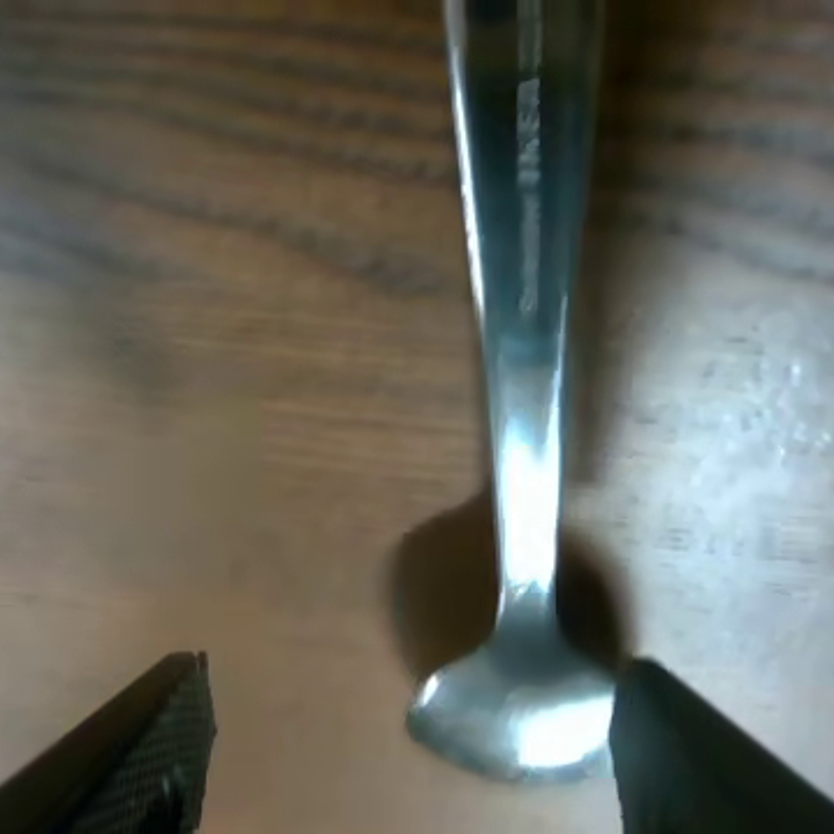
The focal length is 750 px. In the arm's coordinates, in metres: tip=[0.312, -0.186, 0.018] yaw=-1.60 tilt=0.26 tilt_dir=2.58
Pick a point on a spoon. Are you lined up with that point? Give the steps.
Spoon: at (510, 710)
Going straight down, the gripper lands at: (427, 531)
Gap right in the image ≈ 0.016 m
Gap up in the image ≈ -0.026 m
Image right, in the arm's axes = (cos(yaw), sin(yaw)) = (cos(-1.60), sin(-1.60)) = (-0.029, -1.000)
Image up, in the arm's axes = (-sin(yaw), cos(yaw)) = (1.000, -0.029)
Move = gap right * image right + gap up * image up = 0.016 * (-0.029, -1.000) + (-0.026) * (1.000, -0.029) = (-0.026, -0.015) m
Goal = tip + move = (0.312, -0.186) + (-0.026, -0.015) = (0.286, -0.201) m
Distance to move = sqrt((-0.026)^2 + (-0.015)^2) = 0.030 m
Lined up (within 0.02 m)? 0.030 >= 0.02, so no
